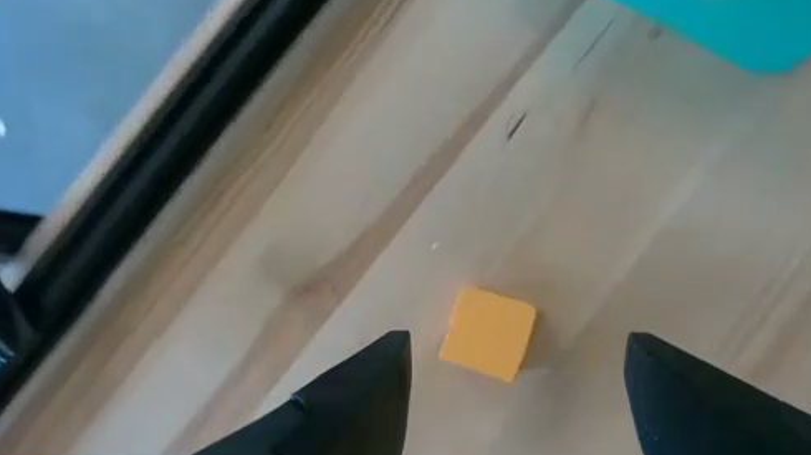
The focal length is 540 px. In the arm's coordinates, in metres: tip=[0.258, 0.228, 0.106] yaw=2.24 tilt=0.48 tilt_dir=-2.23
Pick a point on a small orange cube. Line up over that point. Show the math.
Small orange cube: at (489, 331)
Going straight down, the gripper lands at: (539, 343)
Gap right in the image: about -0.018 m
Gap up in the image: about 0.006 m
Image right, in the arm's axes = (cos(yaw), sin(yaw)) = (cos(2.24), sin(2.24)) = (-0.620, 0.784)
Image up, in the arm's axes = (-sin(yaw), cos(yaw)) = (-0.784, -0.620)
Move = gap right * image right + gap up * image up = -0.018 * (-0.620, 0.784) + 0.006 * (-0.784, -0.620) = (0.006, -0.018) m
New position = tip + move = (0.258, 0.228) + (0.006, -0.018) = (0.264, 0.210) m
Distance to move = sqrt(0.006^2 + (-0.018)^2) = 0.019 m
Already lined up (within 0.02 m)? 0.019 < 0.02, so yes
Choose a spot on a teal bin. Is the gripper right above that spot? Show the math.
Teal bin: at (740, 4)
Going straight down, the gripper lands at: (539, 343)
Gap right in the image: about 0.075 m
Gap up in the image: about 0.121 m
Image right, in the arm's axes = (cos(yaw), sin(yaw)) = (cos(2.24), sin(2.24)) = (-0.620, 0.784)
Image up, in the arm's axes = (-sin(yaw), cos(yaw)) = (-0.784, -0.620)
Move = gap right * image right + gap up * image up = 0.075 * (-0.620, 0.784) + 0.121 * (-0.784, -0.620) = (-0.141, -0.016) m
New position = tip + move = (0.258, 0.228) + (-0.141, -0.016) = (0.117, 0.212) m
Distance to move = sqrt((-0.141)^2 + (-0.016)^2) = 0.142 m
Lined up (within 0.02 m)? 0.142 >= 0.02, so no
